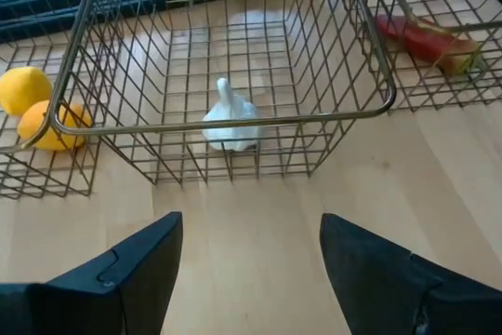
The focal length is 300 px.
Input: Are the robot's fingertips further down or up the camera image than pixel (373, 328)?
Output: The robot's fingertips are further up in the camera image.
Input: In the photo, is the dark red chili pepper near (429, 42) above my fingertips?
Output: Yes.
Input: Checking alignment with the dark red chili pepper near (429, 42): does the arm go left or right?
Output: Right, no doubt.
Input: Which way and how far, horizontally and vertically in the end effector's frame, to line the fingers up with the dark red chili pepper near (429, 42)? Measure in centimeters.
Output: The gripper should go 21.1 centimeters to the right and 7.6 centimeters up.
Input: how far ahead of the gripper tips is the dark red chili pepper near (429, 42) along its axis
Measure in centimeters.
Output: 25.7 centimeters from the fingertips.
